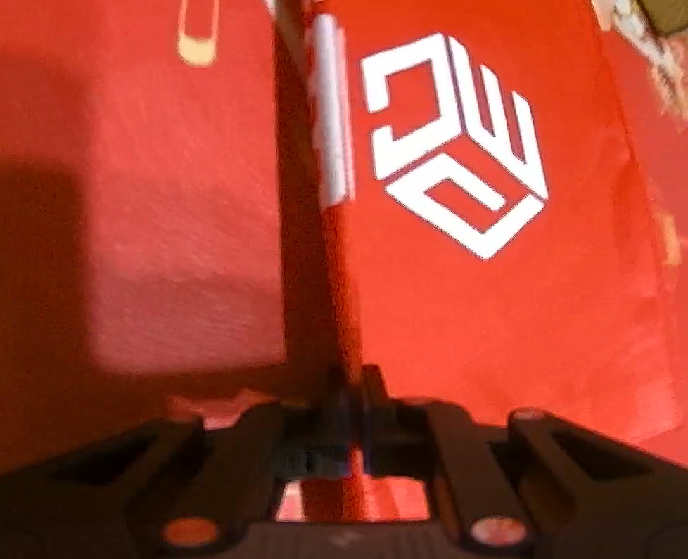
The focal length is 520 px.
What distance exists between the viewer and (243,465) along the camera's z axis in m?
0.073

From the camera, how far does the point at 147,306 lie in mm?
132

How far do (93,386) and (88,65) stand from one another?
9.2cm

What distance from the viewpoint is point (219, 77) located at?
0.155m

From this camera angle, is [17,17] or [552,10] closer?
[17,17]

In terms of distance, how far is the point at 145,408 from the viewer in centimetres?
12.7

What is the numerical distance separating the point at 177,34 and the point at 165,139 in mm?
39

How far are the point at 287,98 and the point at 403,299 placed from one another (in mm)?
78

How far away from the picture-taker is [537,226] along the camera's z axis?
0.215 meters

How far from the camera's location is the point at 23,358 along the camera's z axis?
4.40 inches

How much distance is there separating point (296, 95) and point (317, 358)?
8.8 cm

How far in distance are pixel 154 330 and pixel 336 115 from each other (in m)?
0.083

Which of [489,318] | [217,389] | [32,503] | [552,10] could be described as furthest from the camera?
[552,10]

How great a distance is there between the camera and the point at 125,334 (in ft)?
0.419

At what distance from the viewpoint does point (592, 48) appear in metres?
0.267

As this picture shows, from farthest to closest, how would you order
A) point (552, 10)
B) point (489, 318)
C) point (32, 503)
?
point (552, 10), point (489, 318), point (32, 503)

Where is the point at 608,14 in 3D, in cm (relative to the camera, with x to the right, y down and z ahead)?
(22.1, -21.9, 35.4)

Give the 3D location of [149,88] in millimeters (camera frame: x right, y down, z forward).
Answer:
(-59, -57, 141)

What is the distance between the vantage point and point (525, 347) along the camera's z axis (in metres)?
0.198

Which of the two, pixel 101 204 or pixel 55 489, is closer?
pixel 55 489

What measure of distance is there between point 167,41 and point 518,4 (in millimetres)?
196

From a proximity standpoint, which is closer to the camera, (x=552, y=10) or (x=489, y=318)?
(x=489, y=318)

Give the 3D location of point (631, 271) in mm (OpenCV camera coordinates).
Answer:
(148, -3, 240)
